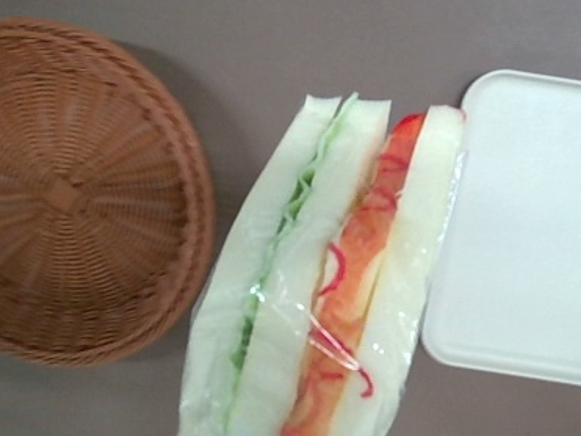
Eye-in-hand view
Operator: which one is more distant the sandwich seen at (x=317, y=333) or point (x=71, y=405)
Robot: Point (x=71, y=405).
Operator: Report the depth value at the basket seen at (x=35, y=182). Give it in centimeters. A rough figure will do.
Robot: Approximately 58 cm.
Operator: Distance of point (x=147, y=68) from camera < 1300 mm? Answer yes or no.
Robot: yes
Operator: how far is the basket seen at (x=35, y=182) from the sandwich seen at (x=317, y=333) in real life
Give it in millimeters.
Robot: It's about 519 mm.
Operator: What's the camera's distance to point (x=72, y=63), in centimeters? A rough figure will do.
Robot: Approximately 53 cm.
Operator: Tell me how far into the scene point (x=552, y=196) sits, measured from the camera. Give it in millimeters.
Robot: Looks like 510 mm.
